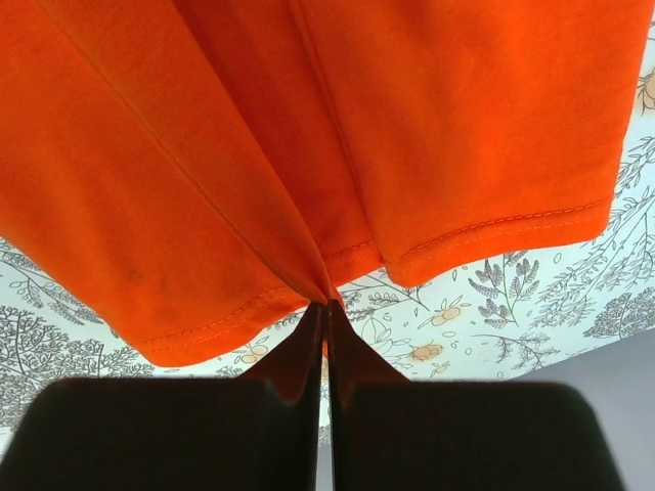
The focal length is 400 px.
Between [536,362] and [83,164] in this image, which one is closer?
[83,164]

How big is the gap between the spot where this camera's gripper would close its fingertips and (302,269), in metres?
0.015

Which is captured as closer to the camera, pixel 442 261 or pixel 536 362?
pixel 442 261

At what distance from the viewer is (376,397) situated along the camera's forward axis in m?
0.032

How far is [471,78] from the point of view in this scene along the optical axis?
0.403ft

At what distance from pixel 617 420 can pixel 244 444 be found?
13.87 inches

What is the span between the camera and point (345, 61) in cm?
11.2

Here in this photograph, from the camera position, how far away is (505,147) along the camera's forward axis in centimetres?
14.5

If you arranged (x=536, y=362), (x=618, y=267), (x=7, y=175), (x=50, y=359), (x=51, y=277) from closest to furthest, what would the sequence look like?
(x=7, y=175)
(x=51, y=277)
(x=50, y=359)
(x=618, y=267)
(x=536, y=362)

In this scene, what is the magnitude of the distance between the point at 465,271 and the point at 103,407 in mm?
190

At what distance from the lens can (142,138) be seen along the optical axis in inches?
4.82

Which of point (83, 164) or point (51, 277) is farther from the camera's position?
point (51, 277)

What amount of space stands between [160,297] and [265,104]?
0.301 feet

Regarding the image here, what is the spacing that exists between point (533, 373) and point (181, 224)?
0.283 m

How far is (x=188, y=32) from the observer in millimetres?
103

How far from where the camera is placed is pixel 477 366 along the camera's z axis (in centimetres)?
27.7

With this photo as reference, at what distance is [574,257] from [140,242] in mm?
208

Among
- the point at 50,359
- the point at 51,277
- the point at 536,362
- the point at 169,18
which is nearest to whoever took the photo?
the point at 169,18

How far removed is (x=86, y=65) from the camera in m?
0.107

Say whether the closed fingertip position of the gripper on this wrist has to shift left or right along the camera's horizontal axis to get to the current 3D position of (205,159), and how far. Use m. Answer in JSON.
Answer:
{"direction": "left", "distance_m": 0.037}

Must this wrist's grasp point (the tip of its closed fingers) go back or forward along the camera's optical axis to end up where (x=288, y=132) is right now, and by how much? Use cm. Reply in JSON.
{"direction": "back", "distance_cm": 2.1}

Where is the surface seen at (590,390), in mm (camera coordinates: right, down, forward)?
(200, 107, 303)

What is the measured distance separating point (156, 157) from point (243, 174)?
28 millimetres

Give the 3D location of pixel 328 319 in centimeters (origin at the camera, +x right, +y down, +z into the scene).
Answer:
(0.0, 2.0, 11.5)

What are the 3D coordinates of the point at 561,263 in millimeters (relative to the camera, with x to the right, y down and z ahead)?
(124, 7, 211)

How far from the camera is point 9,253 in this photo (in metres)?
0.144

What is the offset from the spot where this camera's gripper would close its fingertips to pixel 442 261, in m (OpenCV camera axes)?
(0.050, -0.014, 0.021)
